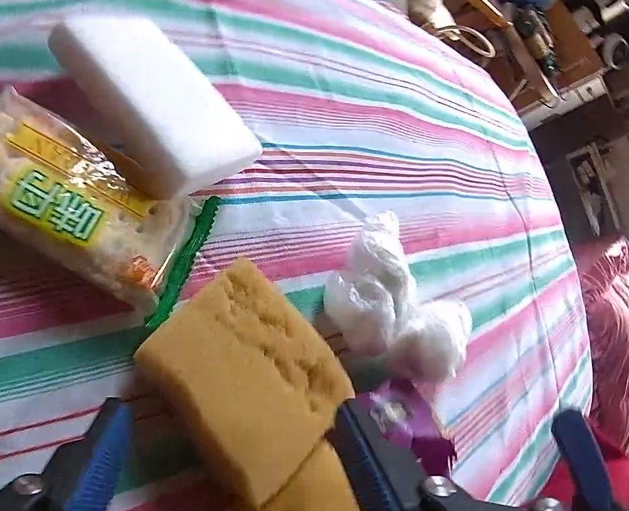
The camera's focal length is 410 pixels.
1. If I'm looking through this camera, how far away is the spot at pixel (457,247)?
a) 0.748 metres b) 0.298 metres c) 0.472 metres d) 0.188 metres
b) 0.298 metres
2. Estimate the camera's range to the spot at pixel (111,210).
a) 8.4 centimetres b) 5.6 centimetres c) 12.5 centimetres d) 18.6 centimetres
c) 12.5 centimetres
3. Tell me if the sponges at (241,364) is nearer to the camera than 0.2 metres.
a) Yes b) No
a) Yes
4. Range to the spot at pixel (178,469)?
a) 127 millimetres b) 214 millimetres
a) 127 millimetres
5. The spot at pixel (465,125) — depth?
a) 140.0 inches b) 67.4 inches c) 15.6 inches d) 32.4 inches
c) 15.6 inches
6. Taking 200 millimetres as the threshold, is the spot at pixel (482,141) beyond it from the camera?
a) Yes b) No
a) Yes
